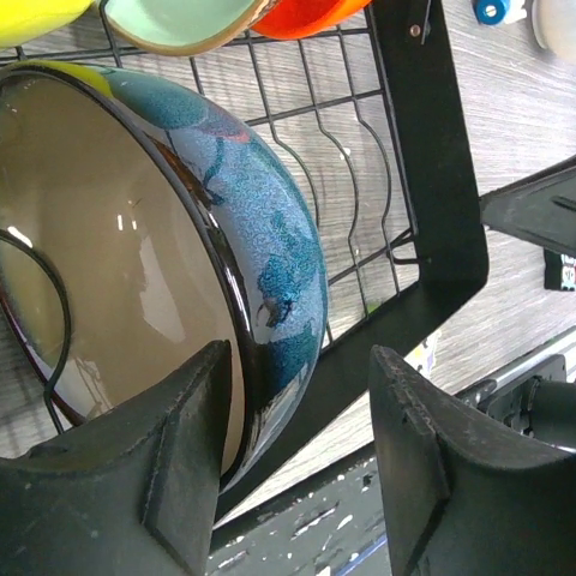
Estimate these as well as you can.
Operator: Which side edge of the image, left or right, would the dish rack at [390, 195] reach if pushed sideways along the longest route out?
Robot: left
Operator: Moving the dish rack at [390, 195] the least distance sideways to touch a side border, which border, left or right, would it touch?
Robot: right
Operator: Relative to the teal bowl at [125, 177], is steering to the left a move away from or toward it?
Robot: toward
